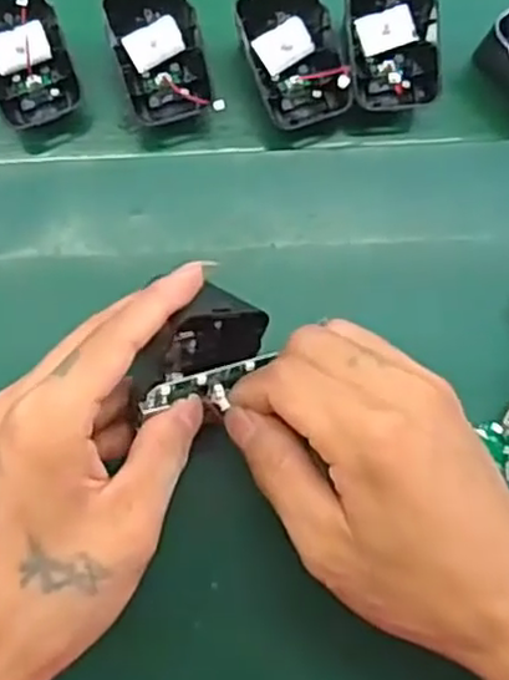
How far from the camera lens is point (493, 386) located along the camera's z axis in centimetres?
37.1

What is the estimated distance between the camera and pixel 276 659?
35.2 centimetres

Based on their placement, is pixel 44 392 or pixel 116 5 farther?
pixel 116 5

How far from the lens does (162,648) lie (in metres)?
0.34

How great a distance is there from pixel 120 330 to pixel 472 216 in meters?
0.19

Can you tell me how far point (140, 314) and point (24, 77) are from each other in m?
0.17

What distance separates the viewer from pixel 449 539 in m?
0.28

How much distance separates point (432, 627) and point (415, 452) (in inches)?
2.27

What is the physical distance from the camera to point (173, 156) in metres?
0.38

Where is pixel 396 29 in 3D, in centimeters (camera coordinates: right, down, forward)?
(7.2, -15.6, 38.4)

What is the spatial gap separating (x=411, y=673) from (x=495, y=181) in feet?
0.71

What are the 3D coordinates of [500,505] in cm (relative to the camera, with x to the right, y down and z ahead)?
(8.3, 5.4, 29.4)

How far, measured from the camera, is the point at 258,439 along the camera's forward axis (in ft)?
1.01

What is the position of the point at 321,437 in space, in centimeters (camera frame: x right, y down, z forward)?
(2.2, 3.1, 27.8)

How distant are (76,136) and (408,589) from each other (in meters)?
0.26

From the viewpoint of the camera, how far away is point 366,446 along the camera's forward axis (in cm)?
27.1

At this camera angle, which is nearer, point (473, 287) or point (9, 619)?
point (9, 619)

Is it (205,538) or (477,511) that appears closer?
(477,511)

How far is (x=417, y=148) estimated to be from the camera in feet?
1.26

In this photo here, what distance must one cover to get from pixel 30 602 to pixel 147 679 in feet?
0.33

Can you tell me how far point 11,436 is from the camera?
260 millimetres
